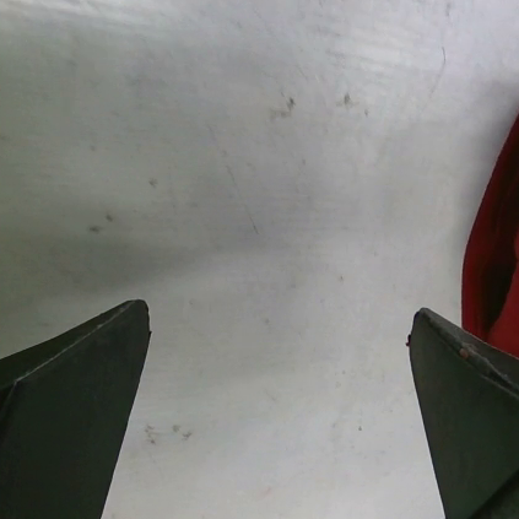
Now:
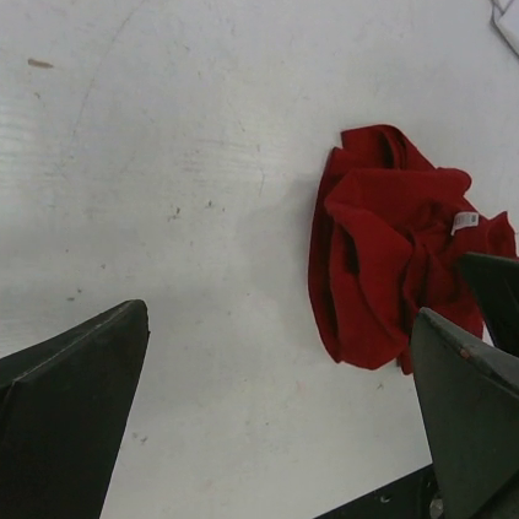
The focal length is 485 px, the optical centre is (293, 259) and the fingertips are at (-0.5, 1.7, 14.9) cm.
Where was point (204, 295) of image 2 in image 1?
[308, 247]
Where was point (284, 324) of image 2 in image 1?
[416, 304]
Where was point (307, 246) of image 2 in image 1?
[480, 193]
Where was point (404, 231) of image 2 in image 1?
out of view
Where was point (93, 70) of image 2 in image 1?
out of view
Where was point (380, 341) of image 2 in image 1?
out of view
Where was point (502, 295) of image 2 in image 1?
out of view
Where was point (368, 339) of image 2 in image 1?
out of view
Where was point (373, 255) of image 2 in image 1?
out of view
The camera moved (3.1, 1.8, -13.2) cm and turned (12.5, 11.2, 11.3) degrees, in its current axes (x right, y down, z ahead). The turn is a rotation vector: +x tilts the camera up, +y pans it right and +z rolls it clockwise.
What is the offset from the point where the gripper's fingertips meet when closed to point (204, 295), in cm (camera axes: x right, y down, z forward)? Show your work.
In image 1: (308, 247)
Lens distortion: small
With the camera's turn undone = (308, 247) rotated by (-12.5, -11.2, -11.3) degrees = (220, 361)
Shift in y = 361 − 295 = 66 px
Pixels from centre = 361 − 259 = 102 px
Depth = (focal length × move down − pixels from centre × move ahead) / shift = (485 × 1.8 − 102 × (-13.2)) / 66 = (873 − (-1346.4)) / 66 = 2219.4 / 66 = 33.6 cm
Right of the camera = (x − centre x) × depth / focal length = (204 − 293) × 33.6 / 485 = -6.2 cm
Down from the camera = (y − centre y) × depth / focal length = (295 − 259) × 33.6 / 485 = 2.5 cm
From the fingertips = (right, down, depth) − fingertips = (-6.2, 2.5, 33.6) − (-0.5, 1.7, 14.9) = (-5.7, 0.8, 18.7) cm
Is that point where the fingertips would close? no
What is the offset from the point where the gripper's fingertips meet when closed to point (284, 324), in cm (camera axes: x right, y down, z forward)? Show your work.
In image 1: (416, 304)
Lens distortion: small
With the camera's turn undone = (416, 304) rotated by (-12.5, -11.2, -11.3) degrees = (339, 395)
Shift in y = 395 − 324 = 71 px
Pixels from centre = 395 − 259 = 136 px
Depth = (focal length × move down − pixels from centre × move ahead) / shift = (485 × 1.8 − 136 × (-13.2)) / 71 = (873 − (-1795.2)) / 71 = 2668.2 / 71 = 37.6 cm
Right of the camera = (x − centre x) × depth / focal length = (284 − 293) × 37.6 / 485 = -0.7 cm
Down from the camera = (y − centre y) × depth / focal length = (324 − 259) × 37.6 / 485 = 5.0 cm
From the fingertips = (right, down, depth) − fingertips = (-0.7, 5.0, 37.6) − (-0.5, 1.7, 14.9) = (-0.2, 3.3, 22.7) cm
Is that point where the fingertips would close? no
